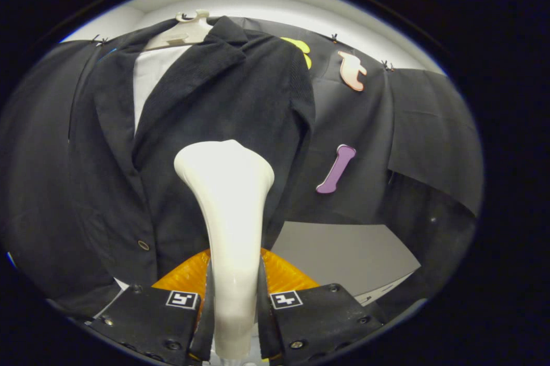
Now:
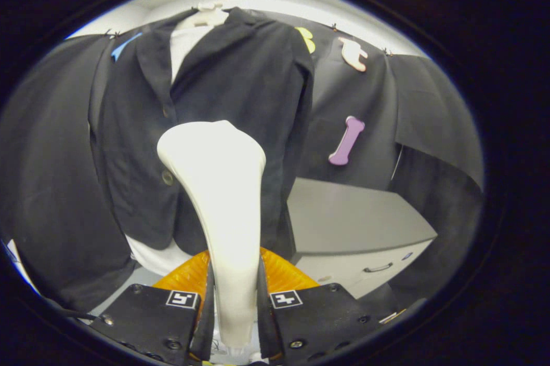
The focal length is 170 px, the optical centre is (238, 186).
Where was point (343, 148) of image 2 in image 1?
[332, 177]
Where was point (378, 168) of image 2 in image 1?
[366, 196]
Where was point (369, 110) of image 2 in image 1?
[362, 135]
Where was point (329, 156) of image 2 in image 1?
[317, 186]
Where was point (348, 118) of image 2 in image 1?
[340, 146]
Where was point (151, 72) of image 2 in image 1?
[107, 119]
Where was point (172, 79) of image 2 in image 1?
[134, 131]
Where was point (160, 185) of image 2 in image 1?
[134, 248]
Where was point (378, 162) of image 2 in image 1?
[367, 189]
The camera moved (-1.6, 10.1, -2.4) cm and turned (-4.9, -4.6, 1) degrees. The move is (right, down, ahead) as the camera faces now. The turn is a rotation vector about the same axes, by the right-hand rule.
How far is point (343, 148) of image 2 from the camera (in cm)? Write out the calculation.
Same point in image 1: (332, 177)
Lens distortion: too large to triangulate
Estimated depth ~ 74.1 cm
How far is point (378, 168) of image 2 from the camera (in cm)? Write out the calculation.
Same point in image 1: (366, 196)
Lens distortion: too large to triangulate
Estimated depth ~ 72.6 cm
